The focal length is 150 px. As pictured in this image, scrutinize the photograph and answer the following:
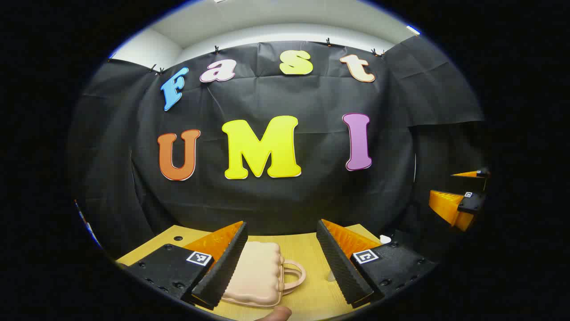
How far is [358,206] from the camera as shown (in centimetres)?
60.6

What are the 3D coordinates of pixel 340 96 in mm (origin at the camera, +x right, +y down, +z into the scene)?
(282, -374, 598)

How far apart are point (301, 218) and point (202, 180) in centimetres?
50.2

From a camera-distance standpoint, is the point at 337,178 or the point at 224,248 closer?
the point at 224,248

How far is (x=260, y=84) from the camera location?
58.6 centimetres

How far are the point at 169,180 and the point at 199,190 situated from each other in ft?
0.68

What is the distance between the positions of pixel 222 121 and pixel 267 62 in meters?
0.45

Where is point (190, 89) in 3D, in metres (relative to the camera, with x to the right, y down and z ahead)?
(-0.538, -0.470, 0.572)

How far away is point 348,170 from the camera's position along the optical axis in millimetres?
600

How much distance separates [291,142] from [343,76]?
54.3 cm

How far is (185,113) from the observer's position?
0.57 metres

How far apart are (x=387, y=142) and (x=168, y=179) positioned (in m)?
1.19

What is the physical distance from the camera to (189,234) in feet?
1.71

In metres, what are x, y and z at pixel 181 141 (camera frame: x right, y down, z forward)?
(-0.519, -0.119, 0.573)

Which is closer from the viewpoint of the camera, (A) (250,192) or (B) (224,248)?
(B) (224,248)

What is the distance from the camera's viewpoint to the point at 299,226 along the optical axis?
1.981 feet

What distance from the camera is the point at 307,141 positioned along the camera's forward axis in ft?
1.94

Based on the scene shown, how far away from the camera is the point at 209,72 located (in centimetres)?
57.2

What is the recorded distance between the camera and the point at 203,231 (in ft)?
1.90

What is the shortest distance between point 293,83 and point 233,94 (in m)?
0.30

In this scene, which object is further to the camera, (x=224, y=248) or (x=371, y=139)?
(x=371, y=139)
